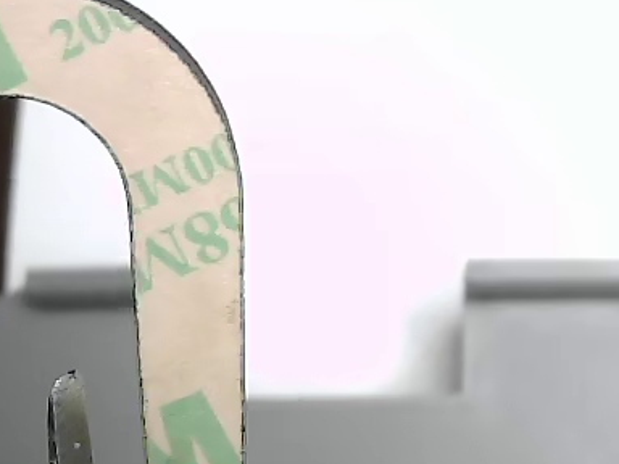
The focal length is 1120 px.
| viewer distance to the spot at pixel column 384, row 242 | 0.380 metres. |
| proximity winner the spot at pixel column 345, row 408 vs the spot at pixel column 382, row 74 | The spot at pixel column 345, row 408. |
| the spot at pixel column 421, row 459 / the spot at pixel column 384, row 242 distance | 0.090 metres. |
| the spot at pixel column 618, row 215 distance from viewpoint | 0.371 metres. |
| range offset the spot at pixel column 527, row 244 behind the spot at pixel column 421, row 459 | 0.059 metres. |
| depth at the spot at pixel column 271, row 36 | 0.402 metres. |
